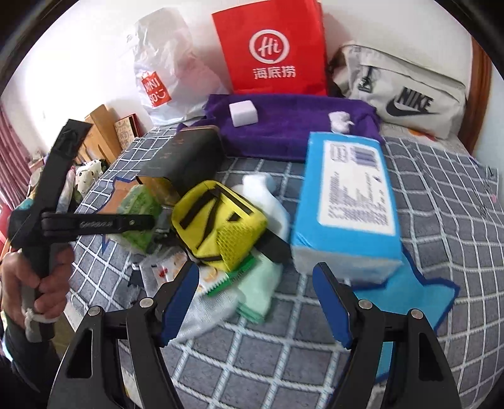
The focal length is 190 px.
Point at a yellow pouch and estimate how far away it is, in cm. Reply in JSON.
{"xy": [224, 235], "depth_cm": 15.6}
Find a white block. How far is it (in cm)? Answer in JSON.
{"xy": [244, 112], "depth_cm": 34.3}
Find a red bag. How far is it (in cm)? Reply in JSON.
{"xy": [261, 58], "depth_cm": 32.5}
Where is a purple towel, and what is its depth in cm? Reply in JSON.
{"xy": [287, 118], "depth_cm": 35.7}
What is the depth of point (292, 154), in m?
0.26
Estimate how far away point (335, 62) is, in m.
0.33
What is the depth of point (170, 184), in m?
0.21
